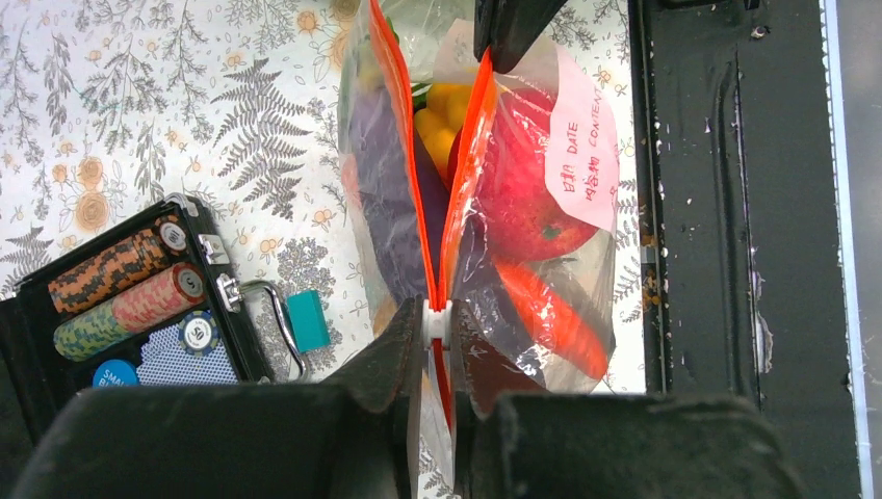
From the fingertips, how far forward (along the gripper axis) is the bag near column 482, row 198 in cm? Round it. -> 3 cm
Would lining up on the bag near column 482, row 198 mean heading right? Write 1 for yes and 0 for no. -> 1
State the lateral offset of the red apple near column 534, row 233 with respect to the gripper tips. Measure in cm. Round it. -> 4 cm to the right
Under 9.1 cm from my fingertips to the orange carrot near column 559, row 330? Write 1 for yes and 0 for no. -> 1
